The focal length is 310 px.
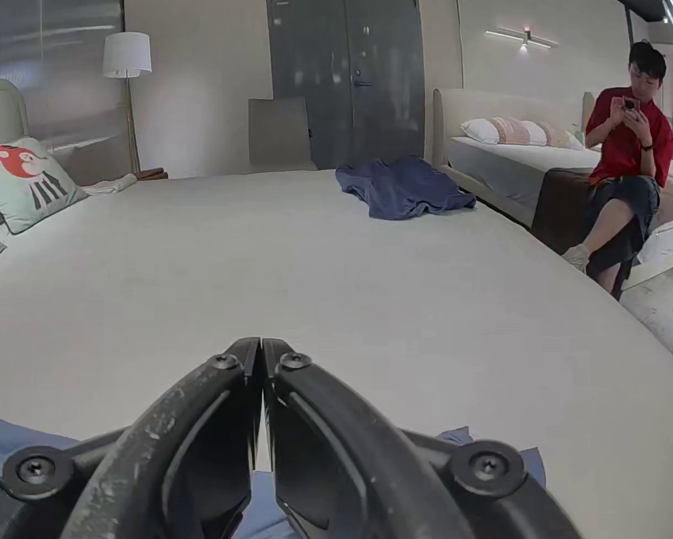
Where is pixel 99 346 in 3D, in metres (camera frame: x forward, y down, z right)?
(0.327, 0.118, -0.304)

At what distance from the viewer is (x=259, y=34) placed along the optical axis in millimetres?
2102

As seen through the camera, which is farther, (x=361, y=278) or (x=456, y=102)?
(x=456, y=102)

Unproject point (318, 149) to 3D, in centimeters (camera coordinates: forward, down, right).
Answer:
(271.4, -109.0, -13.7)

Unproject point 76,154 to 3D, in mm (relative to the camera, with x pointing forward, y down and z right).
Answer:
(1478, -723, -1723)

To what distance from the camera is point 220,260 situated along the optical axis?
555 millimetres

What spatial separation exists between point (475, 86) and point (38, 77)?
11.923 feet

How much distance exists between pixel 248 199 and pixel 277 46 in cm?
214.0

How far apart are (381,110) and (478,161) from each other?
1031mm

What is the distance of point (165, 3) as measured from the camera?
1747 mm

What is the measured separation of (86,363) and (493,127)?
2.92m

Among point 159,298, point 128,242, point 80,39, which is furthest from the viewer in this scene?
point 80,39

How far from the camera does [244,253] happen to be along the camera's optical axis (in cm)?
58.5

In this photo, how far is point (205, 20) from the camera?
1.93 meters

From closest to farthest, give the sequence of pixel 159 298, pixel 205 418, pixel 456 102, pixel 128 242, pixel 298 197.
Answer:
pixel 205 418 < pixel 159 298 < pixel 128 242 < pixel 298 197 < pixel 456 102

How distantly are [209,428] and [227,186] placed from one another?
108.1 cm

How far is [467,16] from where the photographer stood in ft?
7.42

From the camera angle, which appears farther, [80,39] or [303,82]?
[303,82]

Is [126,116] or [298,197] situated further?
[126,116]

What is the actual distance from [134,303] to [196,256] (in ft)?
0.58

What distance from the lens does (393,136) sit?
278.5 centimetres

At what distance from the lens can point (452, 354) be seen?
36.9cm

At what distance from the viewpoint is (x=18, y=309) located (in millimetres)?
343
